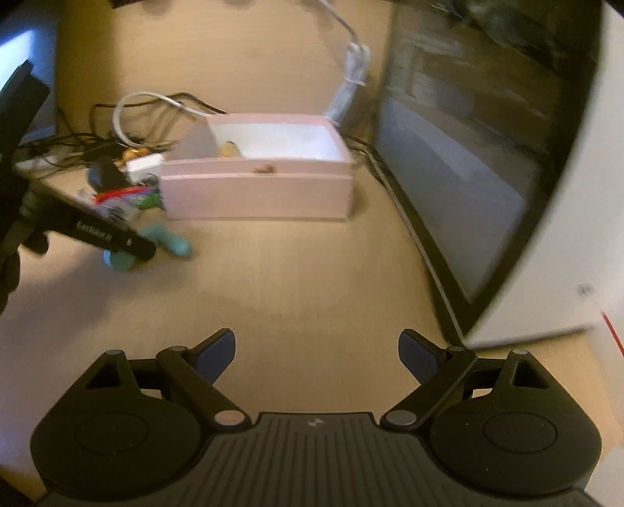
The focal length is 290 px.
(1) How far back from the lens is pixel column 439, row 59?
Options: 13 cm | 20 cm
Solution: 20 cm
(2) the depth at pixel column 414, row 136?
Options: 17 cm | 27 cm
Solution: 27 cm
(3) is pixel column 155, row 276 nearer to camera compared to pixel column 542, row 408
Options: No | Yes
Solution: No
